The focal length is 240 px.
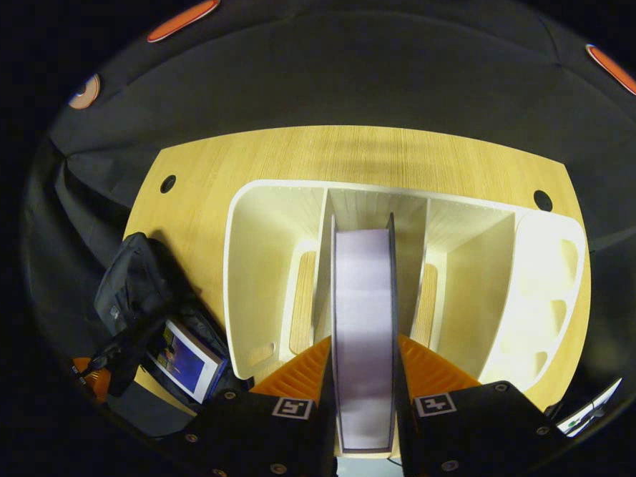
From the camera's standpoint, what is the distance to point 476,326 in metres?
0.172

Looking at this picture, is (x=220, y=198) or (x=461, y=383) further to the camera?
(x=220, y=198)

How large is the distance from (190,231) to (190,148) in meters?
0.280

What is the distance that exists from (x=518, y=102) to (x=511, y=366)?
390 millimetres

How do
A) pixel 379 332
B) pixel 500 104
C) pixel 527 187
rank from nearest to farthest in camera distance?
pixel 379 332
pixel 500 104
pixel 527 187

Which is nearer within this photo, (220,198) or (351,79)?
(351,79)

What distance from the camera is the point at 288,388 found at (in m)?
0.083

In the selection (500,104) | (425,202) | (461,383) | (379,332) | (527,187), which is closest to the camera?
(461,383)

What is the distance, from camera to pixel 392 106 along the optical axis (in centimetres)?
30.5

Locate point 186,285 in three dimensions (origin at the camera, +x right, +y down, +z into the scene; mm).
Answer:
(-245, 93, 363)

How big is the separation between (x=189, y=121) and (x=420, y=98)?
0.463m

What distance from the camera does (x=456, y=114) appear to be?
27.6 cm

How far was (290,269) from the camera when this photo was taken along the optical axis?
34.5 centimetres

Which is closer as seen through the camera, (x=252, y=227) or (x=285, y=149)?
(x=252, y=227)

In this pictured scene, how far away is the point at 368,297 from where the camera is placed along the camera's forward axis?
4.91 inches

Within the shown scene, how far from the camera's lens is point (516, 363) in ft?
0.391

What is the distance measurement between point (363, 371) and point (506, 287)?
13.9 cm

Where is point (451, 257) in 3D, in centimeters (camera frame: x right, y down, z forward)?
(18.1, 3.0, 27.4)

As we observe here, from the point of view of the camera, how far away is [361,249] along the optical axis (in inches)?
5.38

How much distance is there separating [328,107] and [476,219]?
0.323 m

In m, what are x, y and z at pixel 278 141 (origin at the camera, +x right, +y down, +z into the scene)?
(-0.089, -0.227, 0.436)

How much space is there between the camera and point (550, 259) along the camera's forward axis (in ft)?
0.405

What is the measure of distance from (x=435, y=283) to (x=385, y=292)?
21.5cm
